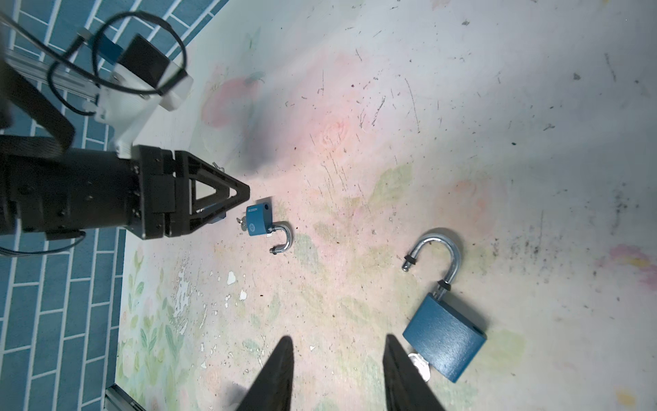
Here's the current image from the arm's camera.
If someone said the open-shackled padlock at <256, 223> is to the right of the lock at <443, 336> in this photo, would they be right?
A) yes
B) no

B) no

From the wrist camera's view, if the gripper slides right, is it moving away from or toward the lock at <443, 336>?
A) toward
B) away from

A) toward

